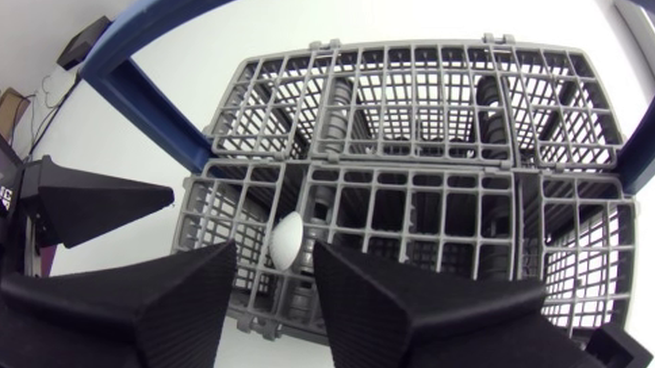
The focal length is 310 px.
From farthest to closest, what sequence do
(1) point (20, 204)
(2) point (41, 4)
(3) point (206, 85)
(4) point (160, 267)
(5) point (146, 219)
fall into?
(2) point (41, 4), (3) point (206, 85), (5) point (146, 219), (1) point (20, 204), (4) point (160, 267)

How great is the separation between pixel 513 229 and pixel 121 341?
0.424 ft

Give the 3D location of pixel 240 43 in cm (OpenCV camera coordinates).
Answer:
(-11.9, -19.9, 39.1)

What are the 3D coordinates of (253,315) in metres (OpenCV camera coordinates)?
(-0.028, 0.054, 0.115)

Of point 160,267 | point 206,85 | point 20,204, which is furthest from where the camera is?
point 206,85

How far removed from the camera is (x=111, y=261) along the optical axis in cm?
30.3

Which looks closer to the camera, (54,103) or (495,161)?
(495,161)

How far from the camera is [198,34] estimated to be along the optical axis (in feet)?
1.46

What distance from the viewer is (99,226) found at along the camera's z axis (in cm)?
13.8

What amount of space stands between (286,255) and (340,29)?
12.22 inches

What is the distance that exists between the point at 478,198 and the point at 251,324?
10.5 centimetres

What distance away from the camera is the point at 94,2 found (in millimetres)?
604

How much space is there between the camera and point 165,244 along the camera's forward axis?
28.9cm

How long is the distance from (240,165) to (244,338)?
162 millimetres

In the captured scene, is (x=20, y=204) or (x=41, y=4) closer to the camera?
(x=20, y=204)

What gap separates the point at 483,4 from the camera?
295 millimetres

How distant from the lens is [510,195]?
0.367 ft

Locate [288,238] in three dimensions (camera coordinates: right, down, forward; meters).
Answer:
(-0.015, 0.022, 0.123)

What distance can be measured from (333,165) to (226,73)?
0.998 ft

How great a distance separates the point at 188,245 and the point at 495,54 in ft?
0.63

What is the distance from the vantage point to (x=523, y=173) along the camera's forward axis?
0.368 feet

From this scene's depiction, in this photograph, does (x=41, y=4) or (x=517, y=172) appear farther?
(x=41, y=4)

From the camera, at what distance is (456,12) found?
0.987 ft
